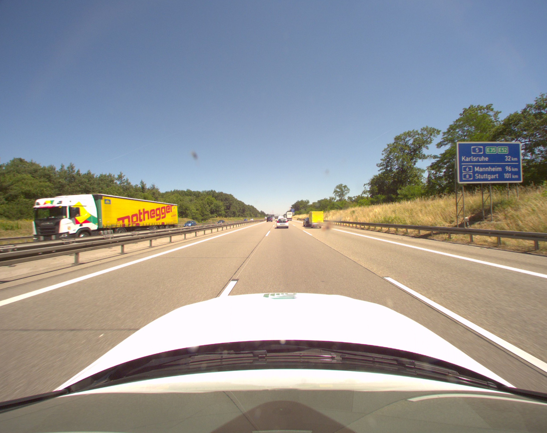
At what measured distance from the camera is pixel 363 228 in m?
23.9

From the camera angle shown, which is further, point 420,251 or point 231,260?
point 420,251

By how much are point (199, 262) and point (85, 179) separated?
65579 mm

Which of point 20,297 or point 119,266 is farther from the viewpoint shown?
point 119,266

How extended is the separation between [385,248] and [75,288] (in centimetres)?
1105

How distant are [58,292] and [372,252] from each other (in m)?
9.66

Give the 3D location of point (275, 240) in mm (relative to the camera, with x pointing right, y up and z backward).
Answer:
(-111, -1658, -13771)

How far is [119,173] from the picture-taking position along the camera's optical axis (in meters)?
64.3

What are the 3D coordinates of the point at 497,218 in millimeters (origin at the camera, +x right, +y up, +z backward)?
(11795, -174, -10959)

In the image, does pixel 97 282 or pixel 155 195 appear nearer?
pixel 97 282

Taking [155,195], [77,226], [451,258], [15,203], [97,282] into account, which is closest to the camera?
[97,282]

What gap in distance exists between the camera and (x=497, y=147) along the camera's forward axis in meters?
12.8

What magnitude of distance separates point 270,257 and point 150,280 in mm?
3949

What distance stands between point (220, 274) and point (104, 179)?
7045cm

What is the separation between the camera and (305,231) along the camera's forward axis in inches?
871

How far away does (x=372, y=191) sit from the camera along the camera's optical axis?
253 ft

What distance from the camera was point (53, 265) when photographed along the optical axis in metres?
7.05

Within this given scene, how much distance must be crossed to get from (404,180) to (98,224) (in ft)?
170

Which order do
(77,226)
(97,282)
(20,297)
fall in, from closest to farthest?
(20,297), (97,282), (77,226)

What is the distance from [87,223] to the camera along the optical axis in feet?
53.7

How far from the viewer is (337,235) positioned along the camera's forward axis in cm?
1670

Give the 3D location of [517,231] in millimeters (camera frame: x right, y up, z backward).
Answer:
(11876, -771, -10115)

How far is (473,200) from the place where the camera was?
15.2 metres
